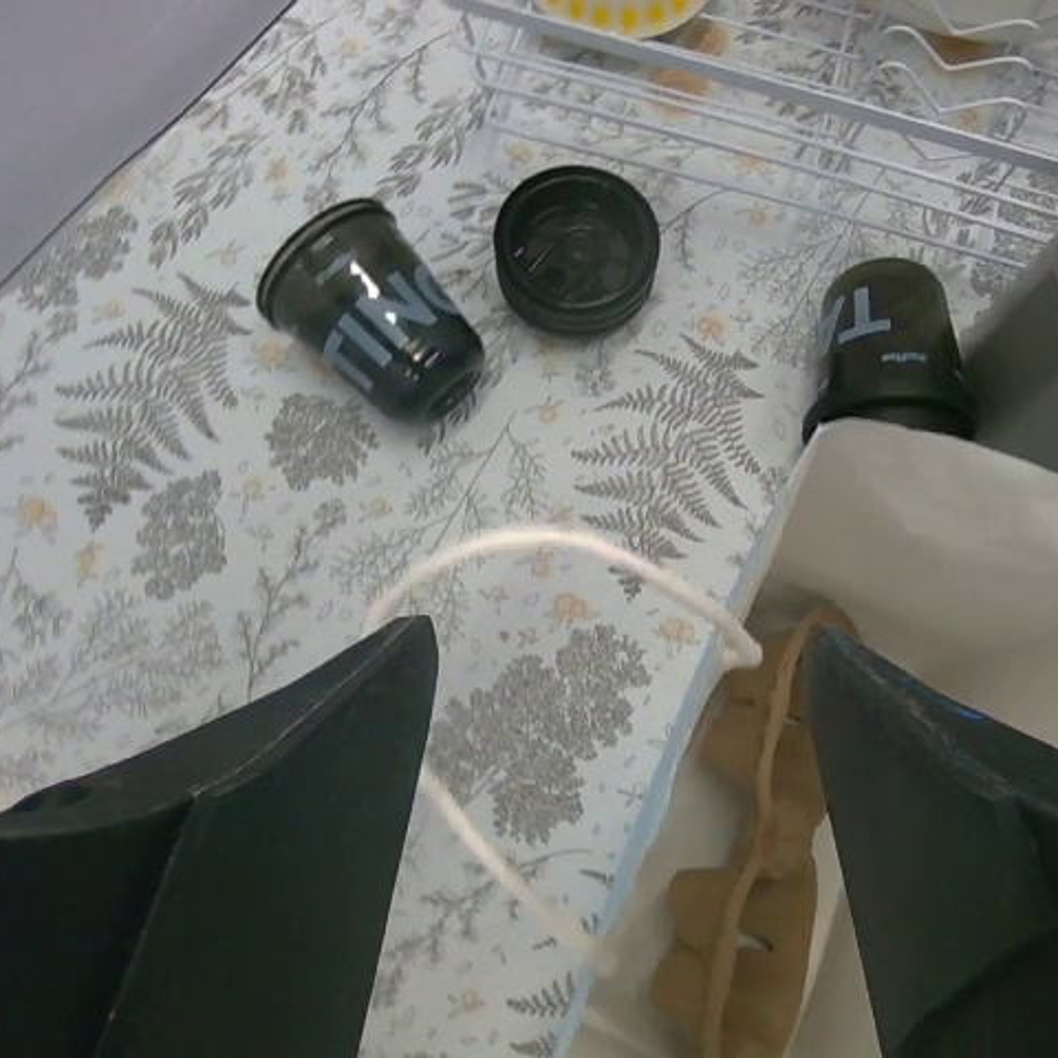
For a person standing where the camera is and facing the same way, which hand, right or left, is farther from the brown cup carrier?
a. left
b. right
a
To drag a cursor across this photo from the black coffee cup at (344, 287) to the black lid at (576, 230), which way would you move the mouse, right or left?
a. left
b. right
b
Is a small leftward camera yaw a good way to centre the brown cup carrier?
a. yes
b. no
b
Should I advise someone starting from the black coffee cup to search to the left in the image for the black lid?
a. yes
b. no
b
